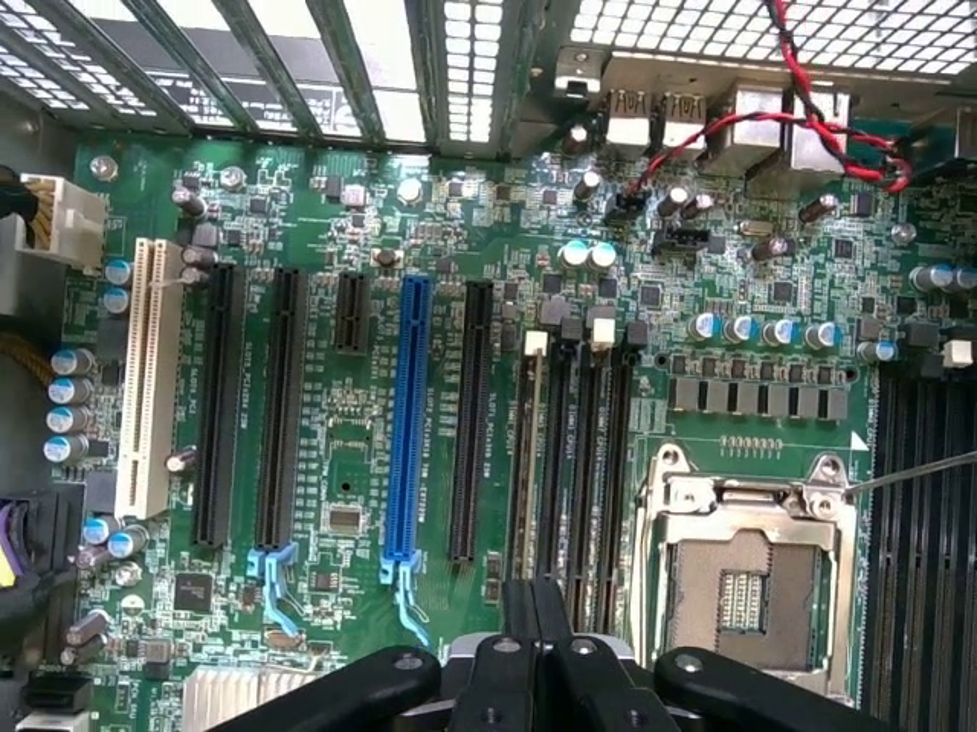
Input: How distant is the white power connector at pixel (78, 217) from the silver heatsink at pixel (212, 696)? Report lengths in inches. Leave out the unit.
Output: 6.1
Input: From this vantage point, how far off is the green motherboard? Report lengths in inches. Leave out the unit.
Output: 8.1
